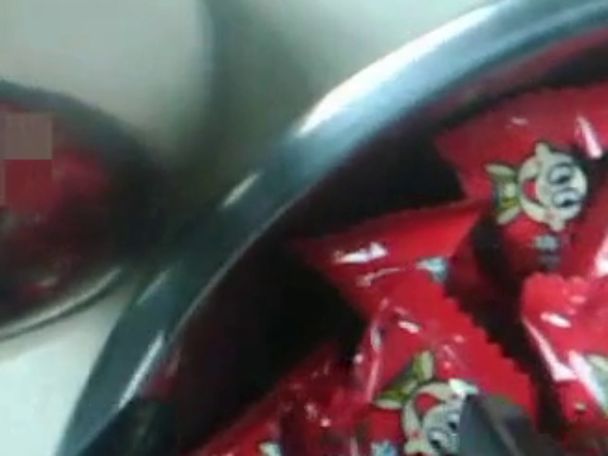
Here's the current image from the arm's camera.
**Question:** Distance from camera: which is greater, the spot at (199,30) or the spot at (62,264)? Answer in a sentence.
**Answer:** Seen from the camera, of the spot at (199,30) and the spot at (62,264) the further one is the spot at (199,30).

**Question:** distance from camera to the spot at (23,238)? Answer in a sentence.
**Answer:** In camera coordinates, the spot at (23,238) has a depth of 0.102 metres.

**Question:** the depth at the spot at (219,2)? Answer in a sentence.
**Answer:** Seen from the camera, the spot at (219,2) lies at a depth of 0.159 metres.

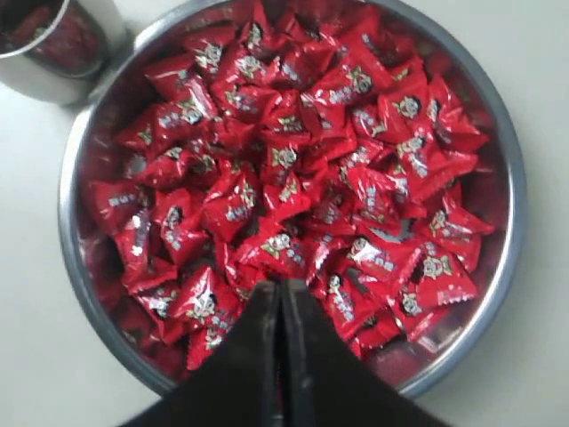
**Question:** distance from camera to the spot at (225,258)? Answer in a sentence.
**Answer:** In camera coordinates, the spot at (225,258) has a depth of 0.222 metres.

**Question:** the depth at the spot at (317,254)? Answer in a sentence.
**Answer:** Seen from the camera, the spot at (317,254) lies at a depth of 0.231 metres.

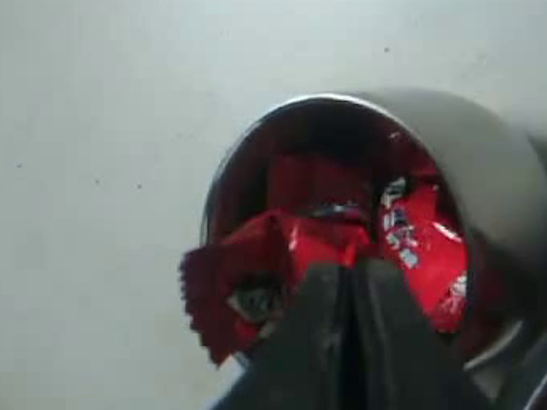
**Question:** distance from camera to the spot at (8,29)? Answer in a sentence.
**Answer:** In camera coordinates, the spot at (8,29) has a depth of 0.340 metres.

**Question:** the depth at the spot at (428,125)? Answer in a sentence.
**Answer:** Seen from the camera, the spot at (428,125) lies at a depth of 0.154 metres.

